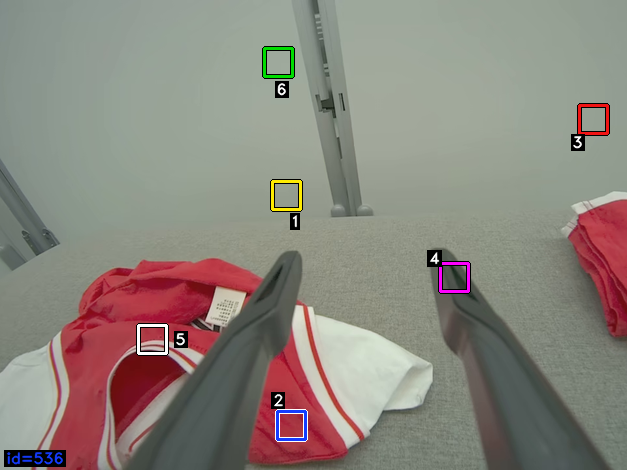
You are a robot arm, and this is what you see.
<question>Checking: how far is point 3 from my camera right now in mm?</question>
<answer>542 mm.</answer>
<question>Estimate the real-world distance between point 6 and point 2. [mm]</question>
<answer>673 mm.</answer>
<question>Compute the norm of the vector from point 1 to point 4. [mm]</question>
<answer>769 mm.</answer>
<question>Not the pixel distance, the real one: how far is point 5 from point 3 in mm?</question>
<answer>769 mm.</answer>
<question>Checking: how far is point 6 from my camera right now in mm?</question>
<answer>679 mm.</answer>
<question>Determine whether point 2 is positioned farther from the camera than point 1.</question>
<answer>No.</answer>
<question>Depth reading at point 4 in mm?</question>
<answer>92 mm.</answer>
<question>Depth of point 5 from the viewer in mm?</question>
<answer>267 mm.</answer>
